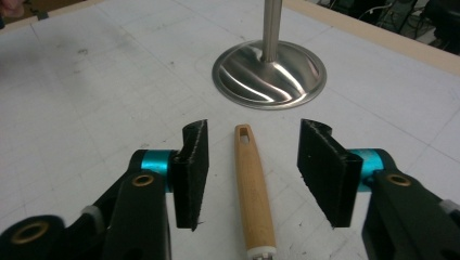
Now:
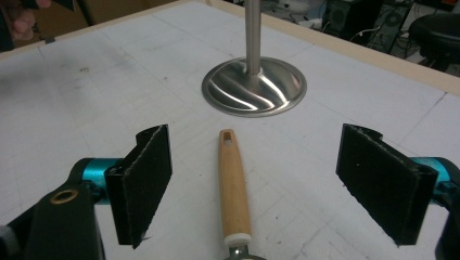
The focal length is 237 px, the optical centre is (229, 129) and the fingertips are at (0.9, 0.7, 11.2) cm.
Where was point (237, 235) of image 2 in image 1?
[262, 248]
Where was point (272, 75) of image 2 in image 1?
[289, 63]
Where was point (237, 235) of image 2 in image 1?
[261, 248]
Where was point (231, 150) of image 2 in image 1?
[249, 149]
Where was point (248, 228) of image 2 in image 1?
[273, 238]
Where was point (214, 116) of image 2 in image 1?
[227, 108]
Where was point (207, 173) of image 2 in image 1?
[223, 173]
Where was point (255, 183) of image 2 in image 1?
[276, 186]
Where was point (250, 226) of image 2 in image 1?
[273, 236]
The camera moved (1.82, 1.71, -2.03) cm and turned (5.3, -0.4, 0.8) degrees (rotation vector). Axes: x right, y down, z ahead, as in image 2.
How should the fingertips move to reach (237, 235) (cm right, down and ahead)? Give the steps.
Match in image 1: (262, 248)
Lens distortion: small
Without the rotation = (262, 248) rotated by (-5.3, 0.4, -0.8) degrees = (267, 276)
Shift in y = 276 - 235 = 41 px
Pixels from centre = 276 - 129 = 147 px
Depth = (focal length × move down - pixels from centre × move ahead) / shift = (237 × 1.71 - 147 × (-2.03)) / 41 = (405.27 - (-298.41)) / 41 = 703.68 / 41 = 17.2 cm
Right of the camera = (x - centre x) × depth / focal length = (237 - 229) × 17.2 / 237 = 0.6 cm
Down from the camera = (y - centre y) × depth / focal length = (235 - 129) × 17.2 / 237 = 7.7 cm
Offset = (right, down, depth) - fingertips = (0.6, 7.7, 17.2) - (0.9, 0.7, 11.2) = (-0.3, 7.0, 6.0) cm
Is that point where the fingertips would close? no
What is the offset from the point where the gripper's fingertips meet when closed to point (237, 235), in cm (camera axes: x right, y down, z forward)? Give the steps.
Match in image 1: (261, 248)
Lens distortion: small
Without the rotation = (261, 248) rotated by (-5.3, 0.4, -0.8) degrees = (266, 277)
Shift in y = 277 - 235 = 42 px
Pixels from centre = 277 - 129 = 148 px
Depth = (focal length × move down - pixels from centre × move ahead) / shift = (237 × 1.71 - 148 × (-2.03)) / 42 = (405.27 - (-300.44)) / 42 = 705.71 / 42 = 16.8 cm
Right of the camera = (x - centre x) × depth / focal length = (237 - 229) × 16.8 / 237 = 0.6 cm
Down from the camera = (y - centre y) × depth / focal length = (235 - 129) × 16.8 / 237 = 7.5 cm
Offset = (right, down, depth) - fingertips = (0.6, 7.5, 16.8) - (0.9, 0.7, 11.2) = (-0.3, 6.8, 5.6) cm
Is that point where the fingertips would close? no
